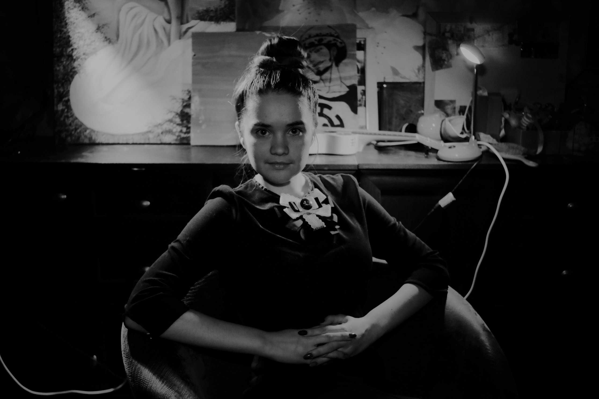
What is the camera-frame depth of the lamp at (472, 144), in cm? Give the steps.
Opposite edges: (475, 46), (451, 161)
Real size across the view ≈ 33.9 cm
Size in the image = √((475 − 451)² + (161 − 46)²) = 117 px
Focal length ≈ 680 px
Distance = focal length × real size ÷ size in the image = 680 × 33.9 ÷ 117 = 197.0 cm
